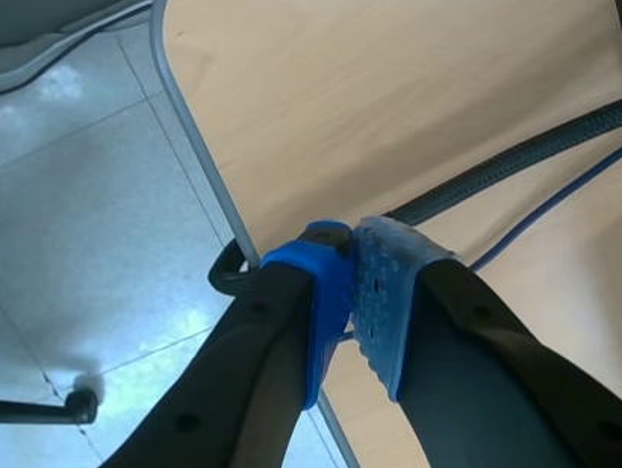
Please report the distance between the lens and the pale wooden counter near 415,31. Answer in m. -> 0.32 meters
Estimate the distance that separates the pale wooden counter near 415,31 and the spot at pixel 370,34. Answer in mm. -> 25 millimeters
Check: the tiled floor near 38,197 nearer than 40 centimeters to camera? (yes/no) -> No
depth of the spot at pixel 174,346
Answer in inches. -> 45 inches
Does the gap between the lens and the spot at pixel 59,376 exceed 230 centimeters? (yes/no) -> No
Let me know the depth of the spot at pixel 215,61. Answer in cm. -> 32 centimeters
